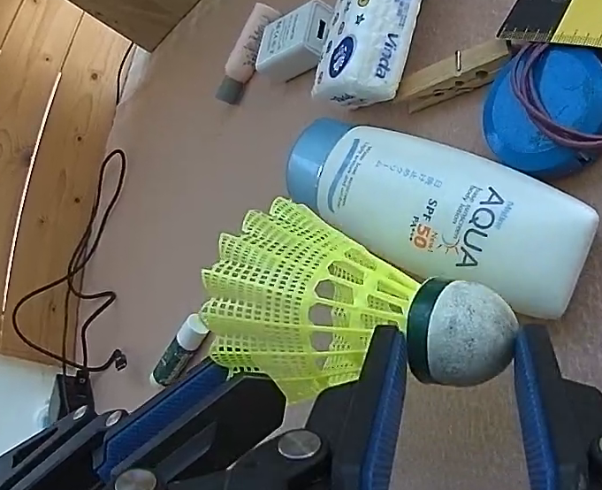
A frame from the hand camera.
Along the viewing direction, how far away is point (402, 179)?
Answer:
I'd say 19.1 cm.
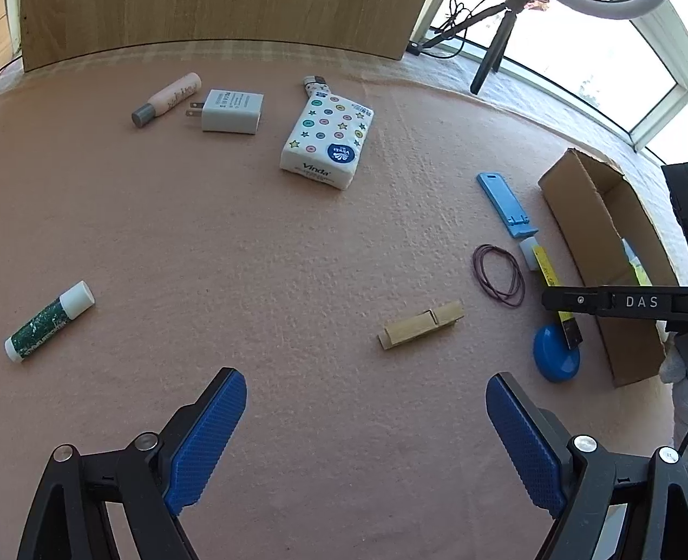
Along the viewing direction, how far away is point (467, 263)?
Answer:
I'd say 24.6 cm.
